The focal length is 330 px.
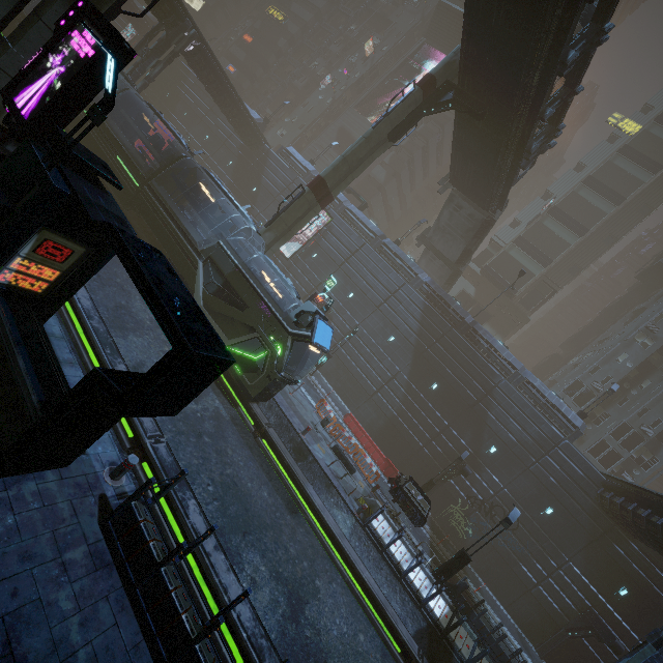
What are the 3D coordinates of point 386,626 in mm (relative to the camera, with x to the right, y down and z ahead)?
(2036, 10829, 12180)

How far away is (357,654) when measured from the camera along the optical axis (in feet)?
34.1

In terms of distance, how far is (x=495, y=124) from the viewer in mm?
20328

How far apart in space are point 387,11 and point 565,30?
5764 cm

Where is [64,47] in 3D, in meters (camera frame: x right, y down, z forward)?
(-6.49, -6.92, 8.07)

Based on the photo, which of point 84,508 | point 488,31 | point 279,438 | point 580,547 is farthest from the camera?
point 580,547

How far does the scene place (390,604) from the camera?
1259 centimetres

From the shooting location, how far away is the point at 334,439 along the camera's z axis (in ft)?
61.1

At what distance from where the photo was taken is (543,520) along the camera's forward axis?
82.1ft

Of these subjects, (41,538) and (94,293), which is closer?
(41,538)

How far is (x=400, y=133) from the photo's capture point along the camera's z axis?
2112cm

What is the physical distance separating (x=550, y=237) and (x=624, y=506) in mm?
35697

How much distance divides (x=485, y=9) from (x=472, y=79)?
144 inches

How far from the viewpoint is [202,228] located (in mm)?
20422

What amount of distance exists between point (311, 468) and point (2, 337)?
1270cm

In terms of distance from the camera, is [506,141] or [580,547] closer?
[506,141]

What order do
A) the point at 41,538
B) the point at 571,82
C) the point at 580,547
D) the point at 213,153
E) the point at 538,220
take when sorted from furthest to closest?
the point at 538,220 > the point at 213,153 > the point at 580,547 > the point at 571,82 > the point at 41,538

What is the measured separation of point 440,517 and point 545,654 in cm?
998

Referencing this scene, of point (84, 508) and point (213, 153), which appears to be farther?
point (213, 153)

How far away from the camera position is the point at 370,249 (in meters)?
33.4

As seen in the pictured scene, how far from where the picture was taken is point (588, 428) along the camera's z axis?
3809 cm

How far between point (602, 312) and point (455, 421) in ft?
150

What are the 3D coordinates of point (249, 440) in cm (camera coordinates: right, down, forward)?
(-357, 474, 1437)
